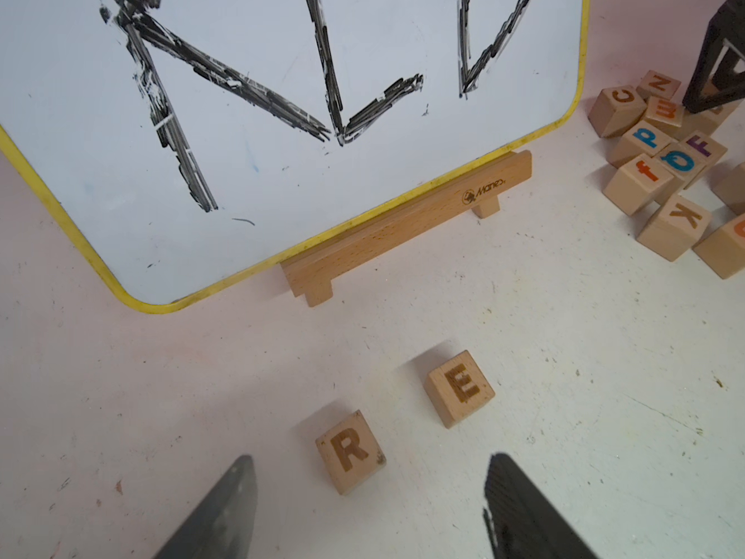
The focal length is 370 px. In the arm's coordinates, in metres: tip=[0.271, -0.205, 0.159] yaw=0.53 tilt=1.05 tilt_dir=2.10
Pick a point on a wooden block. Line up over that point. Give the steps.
Wooden block: pixel (349, 448)
Going straight down, the gripper lands at: (372, 506)
Offset right in the image: about -0.012 m
Offset up in the image: about 0.025 m
Image right, in the arm's axes = (cos(yaw), sin(yaw)) = (cos(0.53), sin(0.53)) = (0.863, 0.506)
Image up, in the arm's axes = (-sin(yaw), cos(yaw)) = (-0.506, 0.863)
Move = offset right * image right + offset up * image up = -0.012 * (0.863, 0.506) + 0.025 * (-0.506, 0.863) = (-0.023, 0.016) m
New position = tip + move = (0.271, -0.205) + (-0.023, 0.016) = (0.248, -0.189) m
Distance to move = sqrt((-0.023)^2 + 0.016^2) = 0.028 m
Lined up already (within 0.02 m)? 0.028 >= 0.02, so no
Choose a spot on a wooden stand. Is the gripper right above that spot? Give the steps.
Wooden stand: pixel (472, 192)
Going straight down, the gripper lands at: (372, 506)
Offset right in the image: about 0.070 m
Offset up in the image: about 0.170 m
Image right, in the arm's axes = (cos(yaw), sin(yaw)) = (cos(0.53), sin(0.53)) = (0.863, 0.506)
Image up, in the arm's axes = (-sin(yaw), cos(yaw)) = (-0.506, 0.863)
Move = offset right * image right + offset up * image up = 0.070 * (0.863, 0.506) + 0.170 * (-0.506, 0.863) = (-0.026, 0.182) m
New position = tip + move = (0.271, -0.205) + (-0.026, 0.182) = (0.245, -0.023) m
Distance to move = sqrt((-0.026)^2 + 0.182^2) = 0.184 m
Lined up (within 0.02 m)? 0.184 >= 0.02, so no
